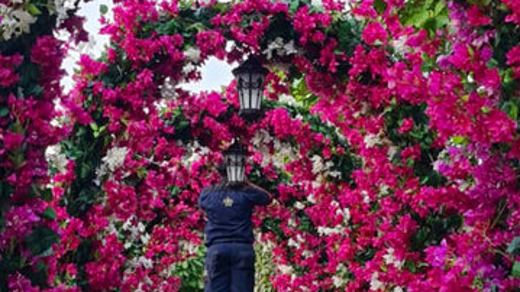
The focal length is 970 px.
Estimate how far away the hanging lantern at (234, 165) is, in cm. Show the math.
Endpoints: (234, 140), (234, 185)
Actual size ~ 41.0 cm
Size in the image = 185 - 140 = 45 px
Distance from the camera = focal length * actual size / size in the image = 970 * 41.0 / 45 = 883.8 cm
